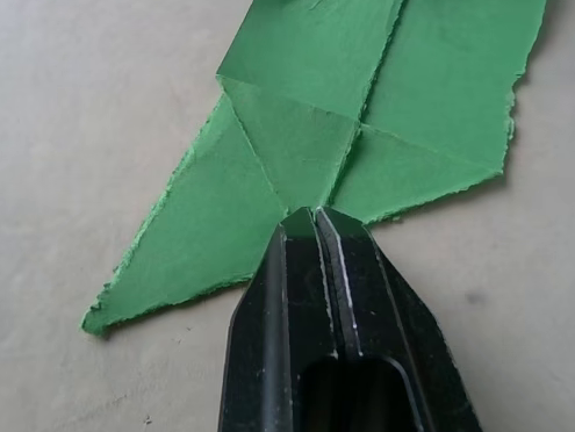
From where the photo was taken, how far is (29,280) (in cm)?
10.2

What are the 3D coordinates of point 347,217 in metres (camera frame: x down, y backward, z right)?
(0.000, -0.091, 0.012)

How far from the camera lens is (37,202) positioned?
0.11 metres

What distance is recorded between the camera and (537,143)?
0.12 metres

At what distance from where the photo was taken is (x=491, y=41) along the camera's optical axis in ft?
0.44

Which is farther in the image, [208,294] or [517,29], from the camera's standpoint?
[517,29]

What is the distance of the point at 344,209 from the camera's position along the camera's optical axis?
109mm

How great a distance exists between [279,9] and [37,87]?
73mm

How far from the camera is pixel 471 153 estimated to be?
11.8cm

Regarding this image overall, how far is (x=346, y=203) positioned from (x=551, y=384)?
0.192 feet

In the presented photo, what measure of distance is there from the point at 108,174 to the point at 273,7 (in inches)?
2.80

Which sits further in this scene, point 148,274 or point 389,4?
point 389,4

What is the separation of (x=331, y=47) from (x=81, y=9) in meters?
0.08

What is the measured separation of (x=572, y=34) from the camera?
13.6 cm

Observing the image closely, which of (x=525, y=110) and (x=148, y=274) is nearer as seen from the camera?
(x=148, y=274)

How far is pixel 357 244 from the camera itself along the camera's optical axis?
76mm

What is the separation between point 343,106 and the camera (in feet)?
0.40

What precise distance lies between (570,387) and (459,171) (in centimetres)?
5.4

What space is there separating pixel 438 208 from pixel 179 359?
70 millimetres

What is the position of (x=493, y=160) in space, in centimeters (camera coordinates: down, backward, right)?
(-1.4, -11.7, 5.3)

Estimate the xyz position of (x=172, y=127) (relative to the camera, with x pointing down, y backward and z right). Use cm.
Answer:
(-2.3, -11.8, -3.0)
